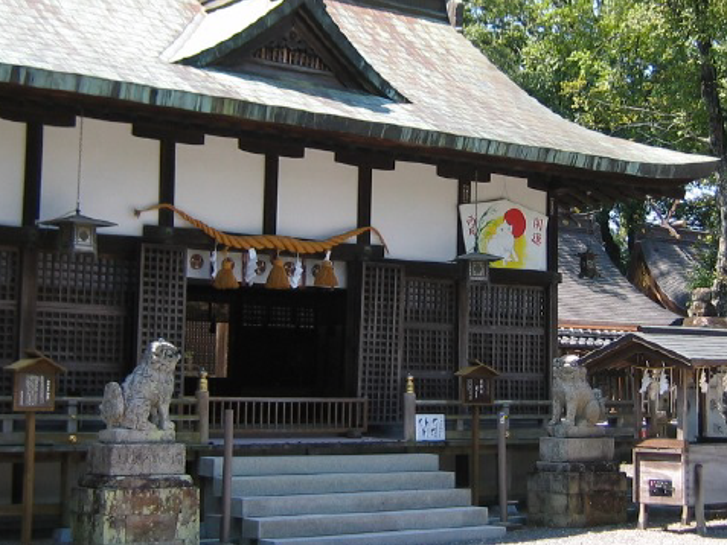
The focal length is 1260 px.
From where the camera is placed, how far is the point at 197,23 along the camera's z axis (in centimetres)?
1660

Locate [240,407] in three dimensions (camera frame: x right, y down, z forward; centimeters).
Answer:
(-183, 200, 1896)

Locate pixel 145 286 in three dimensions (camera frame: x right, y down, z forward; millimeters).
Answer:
(-2449, 158, 14342)

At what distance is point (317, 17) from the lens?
52.2 ft

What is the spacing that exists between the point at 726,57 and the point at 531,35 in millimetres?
14885

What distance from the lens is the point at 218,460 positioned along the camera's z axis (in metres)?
13.5

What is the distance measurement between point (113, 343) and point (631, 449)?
7316 millimetres

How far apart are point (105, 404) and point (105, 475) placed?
648 millimetres

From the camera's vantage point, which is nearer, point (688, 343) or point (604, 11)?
point (688, 343)

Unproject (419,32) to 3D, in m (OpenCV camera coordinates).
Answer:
(0.90, -3.85, 19.96)

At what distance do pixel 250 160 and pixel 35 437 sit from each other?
437 centimetres

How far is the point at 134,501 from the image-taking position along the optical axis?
454 inches

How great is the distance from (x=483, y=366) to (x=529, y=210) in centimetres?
291

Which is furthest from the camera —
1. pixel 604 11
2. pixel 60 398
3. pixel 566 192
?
pixel 604 11

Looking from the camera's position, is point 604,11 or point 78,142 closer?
point 78,142

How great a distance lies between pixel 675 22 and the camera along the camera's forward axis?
20657 millimetres

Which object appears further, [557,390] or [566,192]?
[566,192]

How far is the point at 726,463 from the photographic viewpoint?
14.4 metres

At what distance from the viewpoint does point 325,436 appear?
15600 mm

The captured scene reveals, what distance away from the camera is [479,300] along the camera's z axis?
1712cm

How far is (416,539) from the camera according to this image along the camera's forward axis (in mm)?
13163

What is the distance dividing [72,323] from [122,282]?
76 centimetres

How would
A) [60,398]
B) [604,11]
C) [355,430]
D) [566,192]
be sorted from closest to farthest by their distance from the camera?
1. [60,398]
2. [355,430]
3. [566,192]
4. [604,11]
